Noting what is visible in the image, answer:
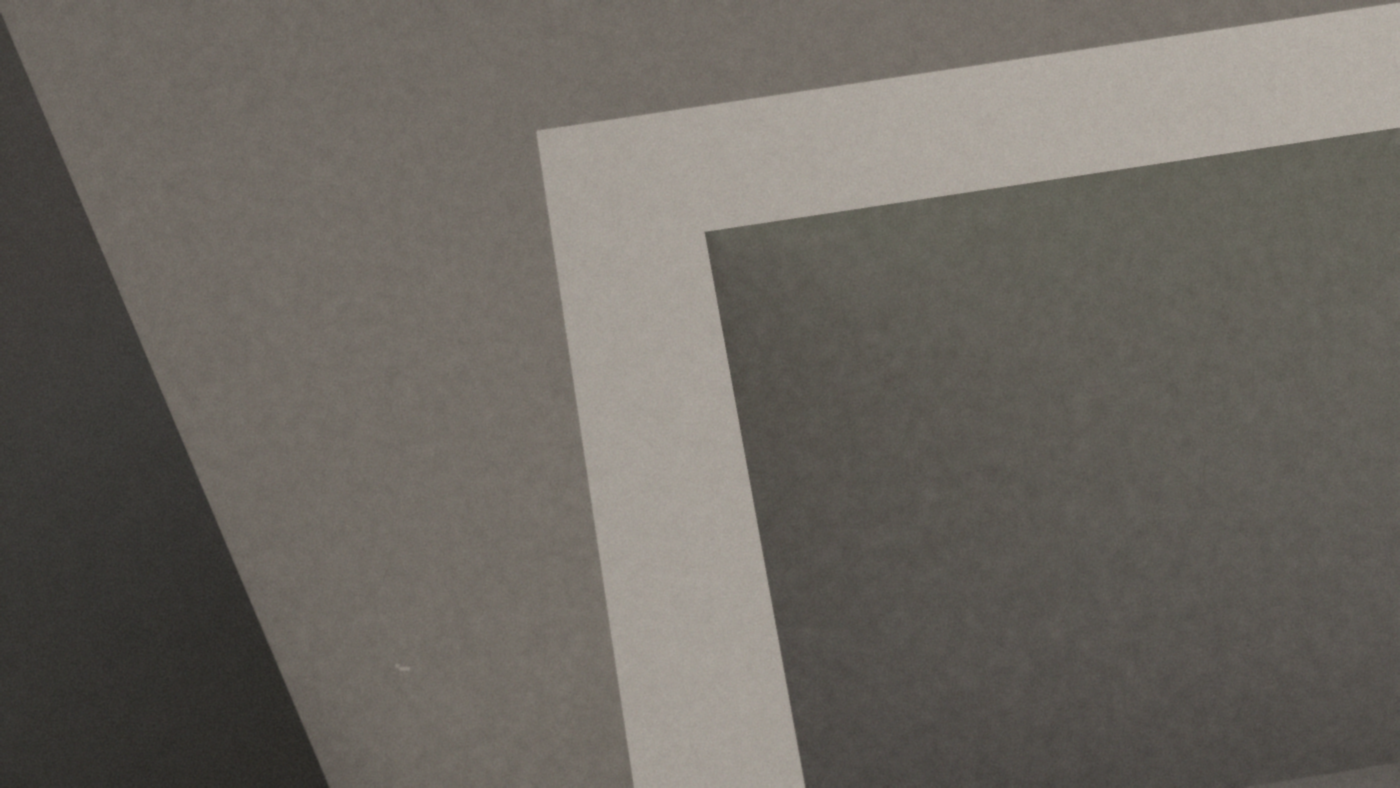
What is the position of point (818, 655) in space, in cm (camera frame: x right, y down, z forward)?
(1.4, 3.2, 33.9)

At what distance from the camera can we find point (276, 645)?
1.388 ft

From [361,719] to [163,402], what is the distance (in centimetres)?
13.8

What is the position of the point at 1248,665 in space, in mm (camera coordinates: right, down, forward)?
(71, 35, 363)

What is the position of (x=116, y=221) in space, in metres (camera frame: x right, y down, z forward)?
(-0.096, -0.028, 0.461)

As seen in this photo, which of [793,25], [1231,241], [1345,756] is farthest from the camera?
[793,25]

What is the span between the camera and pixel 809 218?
255mm

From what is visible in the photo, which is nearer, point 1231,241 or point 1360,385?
point 1231,241

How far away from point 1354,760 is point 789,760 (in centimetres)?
19.2

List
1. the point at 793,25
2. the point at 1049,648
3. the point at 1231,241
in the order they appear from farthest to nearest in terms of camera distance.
the point at 793,25
the point at 1049,648
the point at 1231,241

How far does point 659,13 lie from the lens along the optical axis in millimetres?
478

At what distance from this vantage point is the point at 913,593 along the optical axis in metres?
0.328

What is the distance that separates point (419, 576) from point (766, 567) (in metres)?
0.123

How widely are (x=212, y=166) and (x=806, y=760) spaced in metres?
0.161

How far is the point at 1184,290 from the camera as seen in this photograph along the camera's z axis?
27.6 centimetres

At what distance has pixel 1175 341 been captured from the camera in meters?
0.285

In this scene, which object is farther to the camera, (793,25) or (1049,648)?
(793,25)

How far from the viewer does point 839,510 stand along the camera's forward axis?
30.6cm

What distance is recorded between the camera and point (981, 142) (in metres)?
0.257

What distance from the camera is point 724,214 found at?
0.255 m

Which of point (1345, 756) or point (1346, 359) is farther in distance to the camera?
point (1345, 756)

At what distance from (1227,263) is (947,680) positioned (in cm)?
9.5

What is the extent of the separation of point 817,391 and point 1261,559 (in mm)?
78
